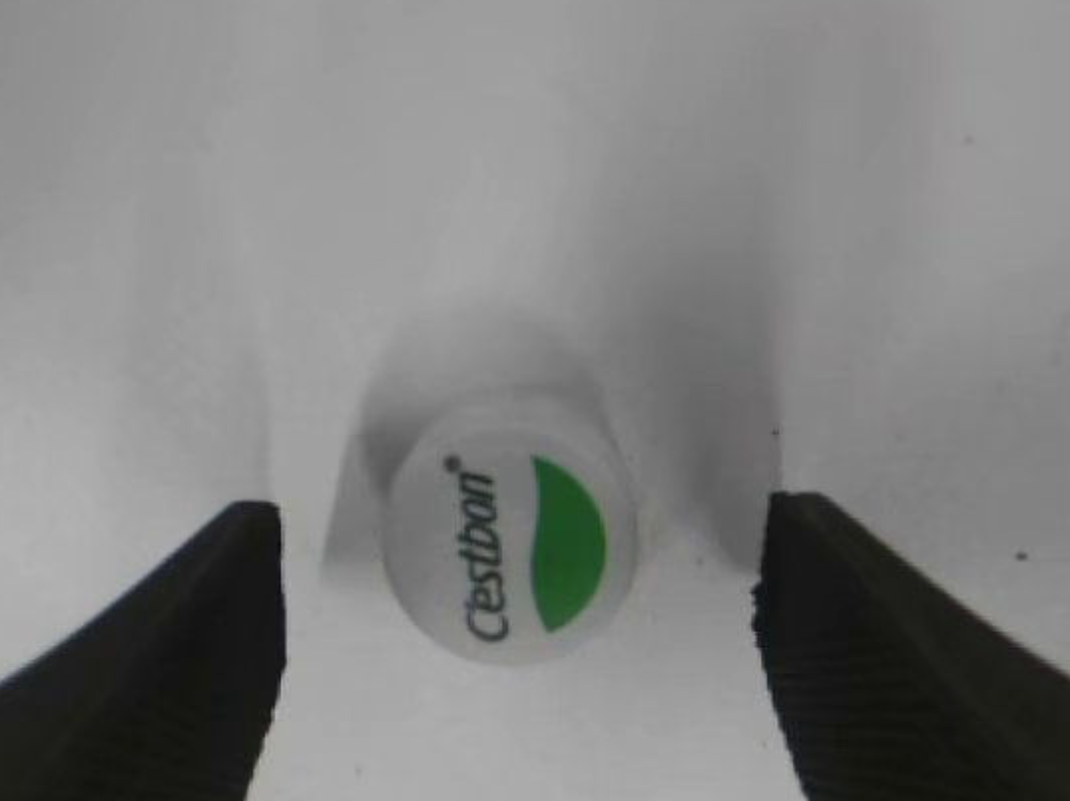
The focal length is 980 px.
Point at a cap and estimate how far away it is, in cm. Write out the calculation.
Position in the image: (513, 548)
Opposite edges: (511, 395), (511, 664)
Size in the image = 664 - 395 = 269 px
Physical size ≈ 3.1 cm
Distance = focal length × physical size / size in the image = 980 × 3.1 / 269 = 11.3 cm
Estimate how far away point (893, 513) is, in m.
0.118
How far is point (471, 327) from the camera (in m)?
0.118
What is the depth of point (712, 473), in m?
0.119
